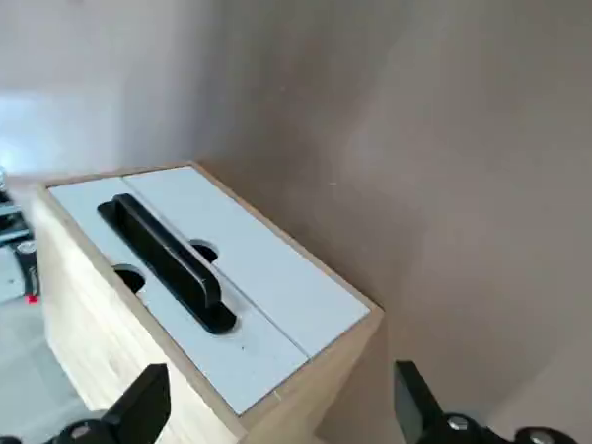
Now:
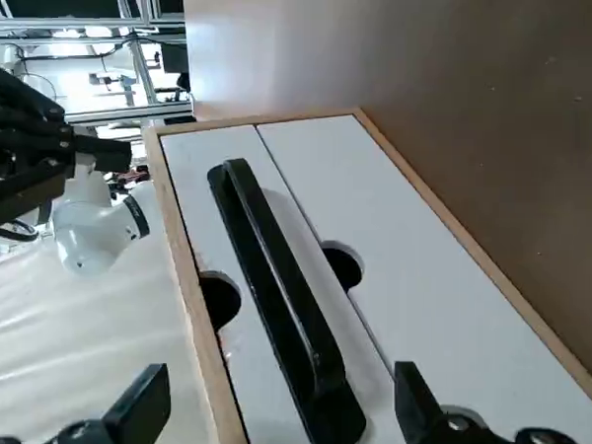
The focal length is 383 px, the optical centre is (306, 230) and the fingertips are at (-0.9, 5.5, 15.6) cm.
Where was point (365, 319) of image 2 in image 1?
[224, 273]
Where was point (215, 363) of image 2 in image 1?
[140, 308]
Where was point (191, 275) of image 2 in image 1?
[108, 268]
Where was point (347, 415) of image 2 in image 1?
[224, 316]
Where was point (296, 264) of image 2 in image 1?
[181, 242]
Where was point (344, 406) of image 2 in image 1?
[221, 313]
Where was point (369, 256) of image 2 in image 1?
[220, 243]
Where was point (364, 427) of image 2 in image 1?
[235, 319]
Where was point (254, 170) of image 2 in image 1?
[137, 199]
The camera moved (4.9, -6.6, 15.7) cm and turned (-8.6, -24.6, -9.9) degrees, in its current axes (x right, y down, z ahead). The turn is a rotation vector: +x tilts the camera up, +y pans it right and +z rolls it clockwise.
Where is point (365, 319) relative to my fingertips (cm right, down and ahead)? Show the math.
Match in image 1: (224, 273)
Lens distortion: small
Corrected for the turn = (224, 273) rotated by (8.6, 24.6, 9.9) degrees = (389, 214)
Parallax in y = 214 - 319 = -105 px
Pixels from centre = 214 - 230 = -16 px
Depth = (focal length · move down - pixels from centre · move ahead) / parallax = (383 · (-6.6) - (-16) · 15.7) / (-105) = (-2527.8 - (-251.2)) / (-105) = -2276.6 / (-105) = 21.7 cm
Right of the camera = (x - centre x) · depth / focal length = (365 - 306) · 21.7 / 383 = 3.3 cm
Down from the camera = (y - centre y) · depth / focal length = (319 - 230) · 21.7 / 383 = 5.0 cm
Offset = (right, down, depth) - fingertips = (3.3, 5.0, 21.7) - (-0.9, 5.5, 15.6) = (4.2, -0.5, 6.1) cm
Between the fingers? no
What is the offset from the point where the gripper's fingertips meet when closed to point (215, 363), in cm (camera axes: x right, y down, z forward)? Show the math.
Match in image 1: (140, 308)
Lens distortion: small
Corrected for the turn = (140, 308) rotated by (8.6, 24.6, 9.9) degrees = (309, 232)
Parallax in y = 232 - 363 = -131 px
Pixels from centre = 232 - 230 = 2 px
Depth = (focal length · move down - pixels from centre · move ahead) / parallax = (383 · (-6.6) - 2 · 15.7) / (-131) = (-2527.8 - 31.4) / (-131) = -2559.2 / (-131) = 19.5 cm
Right of the camera = (x - centre x) · depth / focal length = (215 - 306) · 19.5 / 383 = -4.6 cm
Down from the camera = (y - centre y) · depth / focal length = (363 - 230) · 19.5 / 383 = 6.8 cm
Offset = (right, down, depth) - fingertips = (-4.6, 6.8, 19.5) - (-0.9, 5.5, 15.6) = (-3.7, 1.3, 3.9) cm
Between the fingers? no
